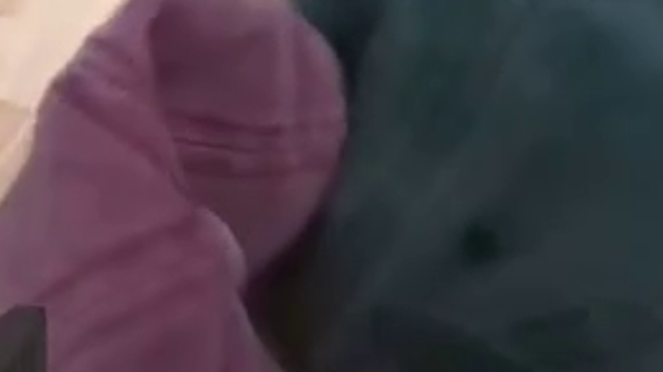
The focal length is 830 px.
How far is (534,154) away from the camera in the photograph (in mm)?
208

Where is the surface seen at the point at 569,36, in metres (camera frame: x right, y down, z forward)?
(0.056, -0.036, 0.220)

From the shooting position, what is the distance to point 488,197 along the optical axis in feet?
0.687

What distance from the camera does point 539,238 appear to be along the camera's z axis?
202 millimetres

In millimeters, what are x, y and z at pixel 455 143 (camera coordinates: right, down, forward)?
(28, -10, 211)

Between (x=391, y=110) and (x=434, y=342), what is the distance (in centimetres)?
12.7

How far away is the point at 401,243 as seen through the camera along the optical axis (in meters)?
0.218

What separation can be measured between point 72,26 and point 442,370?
260 mm

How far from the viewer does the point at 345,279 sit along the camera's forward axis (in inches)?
8.80

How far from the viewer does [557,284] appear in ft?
0.644

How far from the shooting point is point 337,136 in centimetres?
21.5

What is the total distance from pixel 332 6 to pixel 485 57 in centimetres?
4.4

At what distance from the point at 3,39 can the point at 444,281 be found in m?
0.203

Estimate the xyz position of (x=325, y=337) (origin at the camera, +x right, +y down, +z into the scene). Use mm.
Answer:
(-3, 41, 230)

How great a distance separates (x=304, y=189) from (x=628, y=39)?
87 mm

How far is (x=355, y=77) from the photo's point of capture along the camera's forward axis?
22.3 cm

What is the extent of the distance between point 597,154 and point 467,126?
0.096 ft

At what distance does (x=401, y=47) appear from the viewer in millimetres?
217
